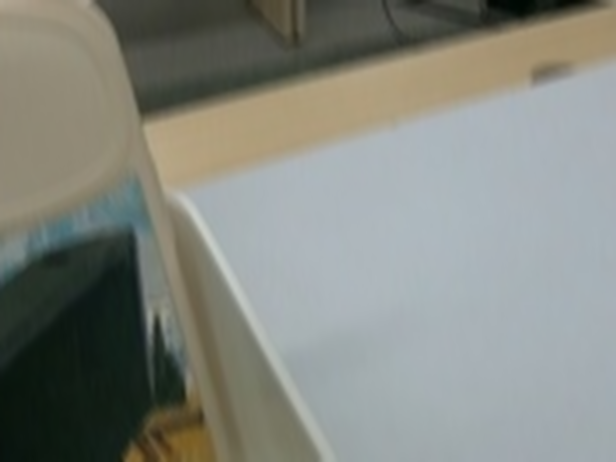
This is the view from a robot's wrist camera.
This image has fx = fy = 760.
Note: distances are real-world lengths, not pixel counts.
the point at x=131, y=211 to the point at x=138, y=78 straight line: 63 inches
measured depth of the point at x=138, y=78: 69 inches
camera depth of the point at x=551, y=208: 15 inches
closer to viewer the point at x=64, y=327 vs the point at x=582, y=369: the point at x=64, y=327
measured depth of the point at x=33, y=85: 8 inches
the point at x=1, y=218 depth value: 9 inches
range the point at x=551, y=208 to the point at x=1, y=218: 10 inches
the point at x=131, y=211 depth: 9 inches
